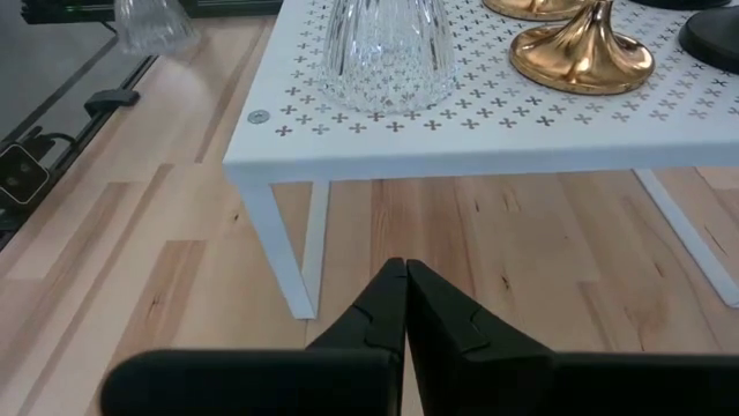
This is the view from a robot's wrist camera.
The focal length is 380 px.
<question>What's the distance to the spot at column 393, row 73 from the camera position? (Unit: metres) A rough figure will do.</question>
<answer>The spot at column 393, row 73 sits about 0.17 metres away.</answer>
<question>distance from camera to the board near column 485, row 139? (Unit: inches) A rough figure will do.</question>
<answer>The board near column 485, row 139 sits about 6 inches away.</answer>
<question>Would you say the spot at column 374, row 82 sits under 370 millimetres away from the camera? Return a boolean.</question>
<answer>True</answer>
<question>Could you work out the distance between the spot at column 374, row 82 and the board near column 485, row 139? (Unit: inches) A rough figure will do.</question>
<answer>The distance is about 2 inches.</answer>
